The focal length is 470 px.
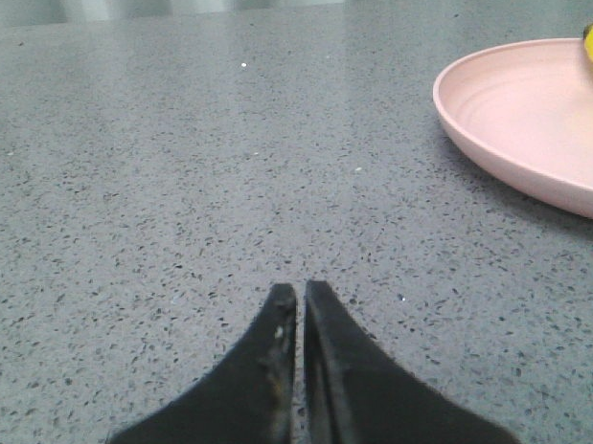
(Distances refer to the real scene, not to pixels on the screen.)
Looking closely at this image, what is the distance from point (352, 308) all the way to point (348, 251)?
3.3cm

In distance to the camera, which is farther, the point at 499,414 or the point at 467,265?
the point at 467,265

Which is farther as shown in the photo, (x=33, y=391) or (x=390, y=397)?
(x=33, y=391)

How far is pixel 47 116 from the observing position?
0.350 meters

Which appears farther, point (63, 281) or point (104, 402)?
point (63, 281)

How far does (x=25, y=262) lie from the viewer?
213 mm

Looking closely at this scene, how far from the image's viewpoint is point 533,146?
25.6 centimetres

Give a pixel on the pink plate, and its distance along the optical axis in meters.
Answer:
(526, 120), 0.280 meters

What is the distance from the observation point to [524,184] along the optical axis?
20.5 centimetres

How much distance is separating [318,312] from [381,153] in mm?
189

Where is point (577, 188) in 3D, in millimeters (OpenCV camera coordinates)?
(108, -13, 184)

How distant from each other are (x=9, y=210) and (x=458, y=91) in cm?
26.4

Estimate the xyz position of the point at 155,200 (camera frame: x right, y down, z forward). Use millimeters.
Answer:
(-73, -11, 246)

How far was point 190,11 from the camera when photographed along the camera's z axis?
0.599 metres

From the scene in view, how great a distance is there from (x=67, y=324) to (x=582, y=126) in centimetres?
28.0

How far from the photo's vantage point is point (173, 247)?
21.3cm

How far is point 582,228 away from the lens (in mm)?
205

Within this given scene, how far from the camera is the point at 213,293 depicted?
189 mm
